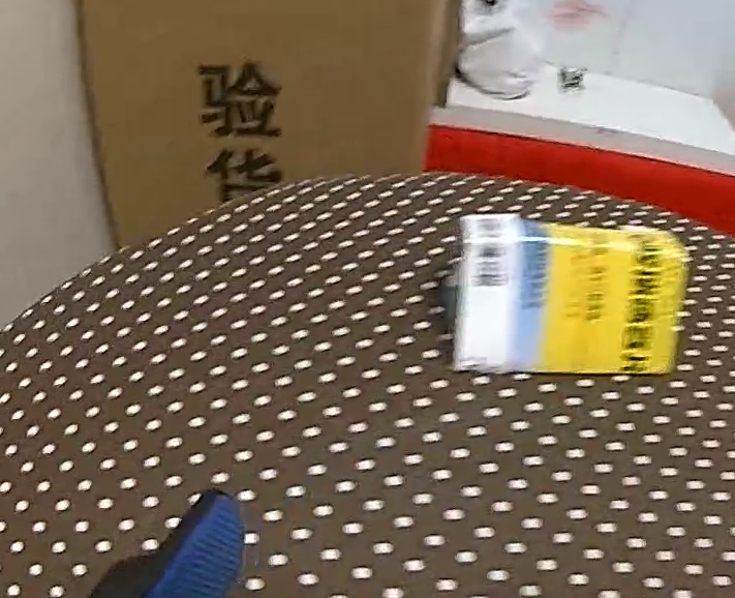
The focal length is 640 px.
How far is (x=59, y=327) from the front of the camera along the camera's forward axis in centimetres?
26.0

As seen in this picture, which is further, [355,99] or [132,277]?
[355,99]

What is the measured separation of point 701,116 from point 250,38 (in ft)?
3.340

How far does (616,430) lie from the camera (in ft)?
0.755

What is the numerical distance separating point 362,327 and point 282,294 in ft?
0.134

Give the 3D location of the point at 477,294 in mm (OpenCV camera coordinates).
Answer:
(42, -2, 242)

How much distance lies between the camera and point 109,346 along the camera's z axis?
0.254 meters

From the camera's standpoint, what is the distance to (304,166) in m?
0.796

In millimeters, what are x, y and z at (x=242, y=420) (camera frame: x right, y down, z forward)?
(-48, 44, 232)

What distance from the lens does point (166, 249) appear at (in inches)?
11.80

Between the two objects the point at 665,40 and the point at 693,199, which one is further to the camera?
the point at 665,40

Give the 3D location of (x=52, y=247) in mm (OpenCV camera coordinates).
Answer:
(-420, -67, 765)

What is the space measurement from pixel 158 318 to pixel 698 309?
255 millimetres

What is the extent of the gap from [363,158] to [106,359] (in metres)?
0.577

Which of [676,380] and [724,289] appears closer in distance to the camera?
[676,380]

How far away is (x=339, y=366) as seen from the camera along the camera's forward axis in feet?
0.824

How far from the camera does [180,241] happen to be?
305 mm

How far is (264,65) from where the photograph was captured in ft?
2.321

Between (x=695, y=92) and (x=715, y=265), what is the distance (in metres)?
1.244

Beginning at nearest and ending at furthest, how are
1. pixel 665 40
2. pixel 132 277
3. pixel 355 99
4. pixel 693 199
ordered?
pixel 132 277, pixel 355 99, pixel 693 199, pixel 665 40

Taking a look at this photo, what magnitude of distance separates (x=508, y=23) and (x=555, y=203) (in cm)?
88.8

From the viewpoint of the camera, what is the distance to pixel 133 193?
33.88 inches

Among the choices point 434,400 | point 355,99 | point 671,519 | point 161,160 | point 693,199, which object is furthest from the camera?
point 693,199
